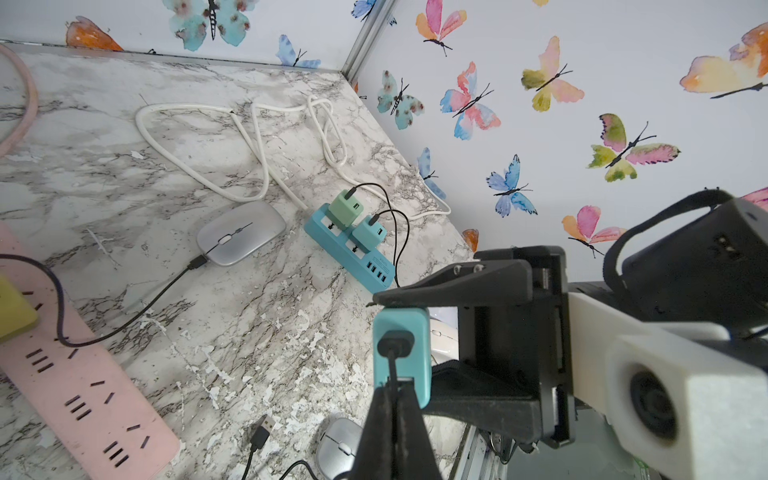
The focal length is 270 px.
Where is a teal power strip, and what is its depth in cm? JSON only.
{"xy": [369, 267], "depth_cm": 42.5}
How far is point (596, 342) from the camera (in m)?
0.119
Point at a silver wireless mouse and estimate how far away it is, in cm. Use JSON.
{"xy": [236, 234], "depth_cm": 32.9}
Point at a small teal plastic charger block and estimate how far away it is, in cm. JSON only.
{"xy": [369, 235], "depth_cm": 40.3}
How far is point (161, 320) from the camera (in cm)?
26.6
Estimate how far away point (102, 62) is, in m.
0.347
